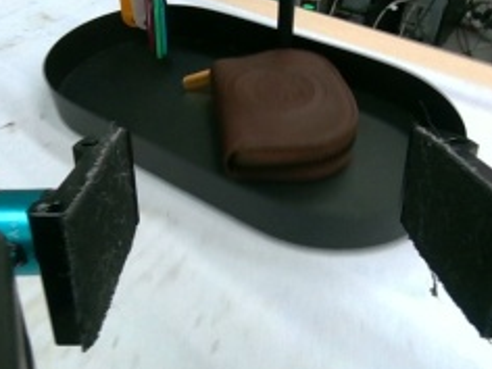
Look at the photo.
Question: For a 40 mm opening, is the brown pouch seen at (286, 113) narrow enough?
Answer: Nope.

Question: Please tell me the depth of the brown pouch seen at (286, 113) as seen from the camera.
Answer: About 265 mm from the camera.

